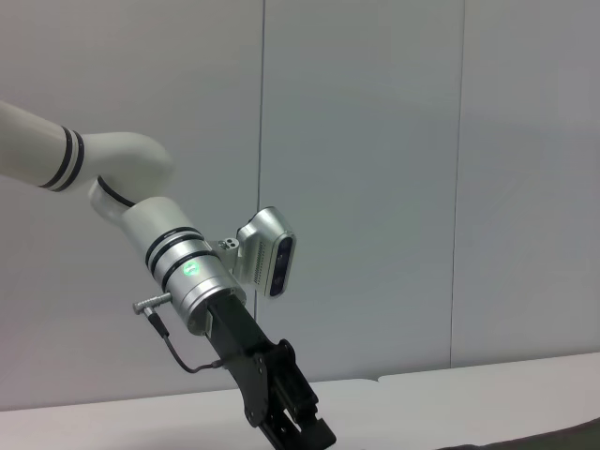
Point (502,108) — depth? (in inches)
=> 43.4 in.
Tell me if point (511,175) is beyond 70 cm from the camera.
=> Yes.
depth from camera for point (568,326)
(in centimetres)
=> 120.3 cm.
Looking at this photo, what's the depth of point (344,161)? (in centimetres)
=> 95.9 cm.
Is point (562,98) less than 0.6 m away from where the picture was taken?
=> No.
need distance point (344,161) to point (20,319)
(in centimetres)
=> 53.8 cm.
